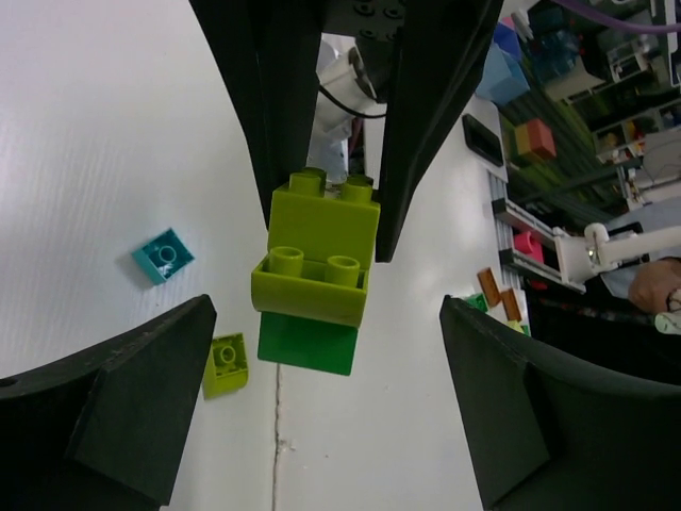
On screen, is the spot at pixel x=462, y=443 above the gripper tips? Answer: No
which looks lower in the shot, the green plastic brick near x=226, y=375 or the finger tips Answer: The green plastic brick near x=226, y=375
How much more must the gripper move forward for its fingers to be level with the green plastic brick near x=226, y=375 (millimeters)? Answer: 60 millimeters
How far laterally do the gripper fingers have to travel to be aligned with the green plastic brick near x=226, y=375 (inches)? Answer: Left by 3.4 inches
